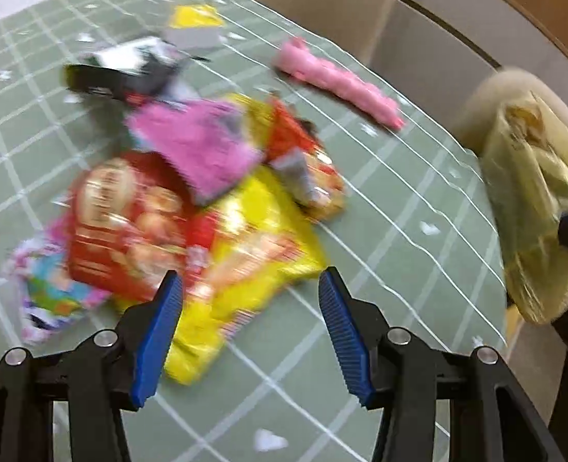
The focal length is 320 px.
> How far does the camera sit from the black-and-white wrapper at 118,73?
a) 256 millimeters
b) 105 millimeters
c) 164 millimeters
c)
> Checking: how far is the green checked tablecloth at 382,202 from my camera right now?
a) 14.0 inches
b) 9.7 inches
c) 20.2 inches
b)
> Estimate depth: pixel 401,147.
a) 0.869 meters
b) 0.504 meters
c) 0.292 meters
c)
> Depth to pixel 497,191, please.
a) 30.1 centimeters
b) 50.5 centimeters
a)
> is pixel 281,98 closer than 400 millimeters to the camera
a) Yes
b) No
a)
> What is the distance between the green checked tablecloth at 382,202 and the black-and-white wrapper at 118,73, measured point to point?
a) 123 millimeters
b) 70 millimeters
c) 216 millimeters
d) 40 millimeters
c)
